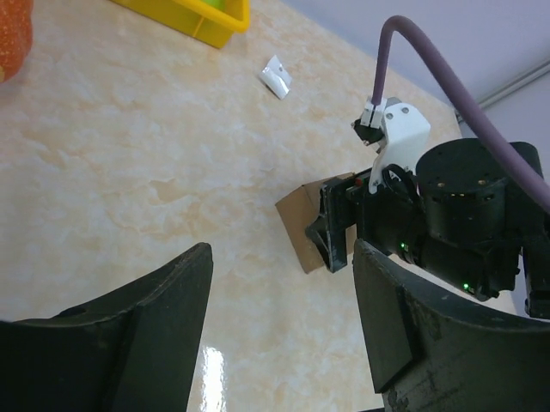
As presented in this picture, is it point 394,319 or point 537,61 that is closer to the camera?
point 394,319

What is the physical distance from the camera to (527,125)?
85.5 cm

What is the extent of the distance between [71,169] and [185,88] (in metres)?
0.184

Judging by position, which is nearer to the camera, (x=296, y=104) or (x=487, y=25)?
(x=296, y=104)

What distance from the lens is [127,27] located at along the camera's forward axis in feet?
1.398

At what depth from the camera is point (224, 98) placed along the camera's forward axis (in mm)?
476

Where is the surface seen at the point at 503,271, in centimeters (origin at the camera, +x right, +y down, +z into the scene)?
(16.1, 4.7, 23.8)

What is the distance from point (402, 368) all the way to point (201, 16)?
481 mm

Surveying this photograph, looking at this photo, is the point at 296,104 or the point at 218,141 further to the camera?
the point at 296,104

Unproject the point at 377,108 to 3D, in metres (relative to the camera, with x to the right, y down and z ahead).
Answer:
(0.082, -0.082, 0.278)

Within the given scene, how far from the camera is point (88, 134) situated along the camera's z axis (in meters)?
0.350

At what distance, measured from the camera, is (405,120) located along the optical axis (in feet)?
0.937

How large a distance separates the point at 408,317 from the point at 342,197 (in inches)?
9.31

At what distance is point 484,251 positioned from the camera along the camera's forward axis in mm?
224

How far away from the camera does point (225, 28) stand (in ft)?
1.522

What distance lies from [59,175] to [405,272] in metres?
0.335

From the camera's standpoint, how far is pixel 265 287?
0.403 m

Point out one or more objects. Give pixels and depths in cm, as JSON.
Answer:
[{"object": "box", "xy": [301, 225], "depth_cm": 43.1}]
